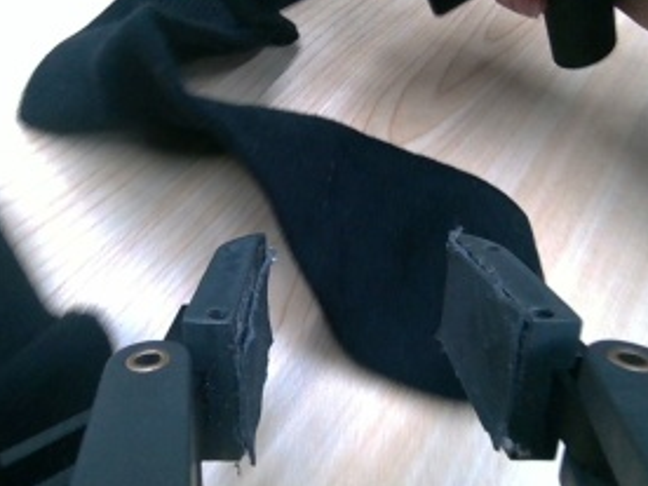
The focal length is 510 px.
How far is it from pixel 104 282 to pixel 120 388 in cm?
9.1

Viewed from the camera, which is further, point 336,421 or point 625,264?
point 625,264

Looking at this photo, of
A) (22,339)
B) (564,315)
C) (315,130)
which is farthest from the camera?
(315,130)

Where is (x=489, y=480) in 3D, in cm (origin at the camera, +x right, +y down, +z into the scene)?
(4.3, 6.2, 13.5)

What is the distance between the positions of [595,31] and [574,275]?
96 mm

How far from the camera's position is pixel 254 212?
0.17 metres

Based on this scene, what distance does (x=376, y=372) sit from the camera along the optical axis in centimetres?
14.5

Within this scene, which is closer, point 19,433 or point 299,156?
point 19,433

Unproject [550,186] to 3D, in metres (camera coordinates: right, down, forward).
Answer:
(0.085, -0.021, 0.195)

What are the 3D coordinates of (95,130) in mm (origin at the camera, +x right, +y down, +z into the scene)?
(-79, -39, 173)

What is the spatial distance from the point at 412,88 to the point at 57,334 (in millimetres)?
165

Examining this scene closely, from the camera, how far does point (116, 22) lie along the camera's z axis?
18.6cm

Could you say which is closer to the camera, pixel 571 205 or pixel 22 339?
pixel 22 339

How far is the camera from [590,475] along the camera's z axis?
0.07 meters

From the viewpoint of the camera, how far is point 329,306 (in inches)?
5.95

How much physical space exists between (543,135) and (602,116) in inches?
1.35

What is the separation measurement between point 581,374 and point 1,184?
6.50 inches

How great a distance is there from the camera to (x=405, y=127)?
19.9 cm

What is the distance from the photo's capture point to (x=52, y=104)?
0.17 meters

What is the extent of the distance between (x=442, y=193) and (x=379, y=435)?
8.4 centimetres

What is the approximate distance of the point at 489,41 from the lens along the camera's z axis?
0.24 m

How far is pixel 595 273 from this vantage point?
17.7 centimetres

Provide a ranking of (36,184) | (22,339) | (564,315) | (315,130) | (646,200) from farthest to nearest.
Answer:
(646,200), (315,130), (36,184), (22,339), (564,315)
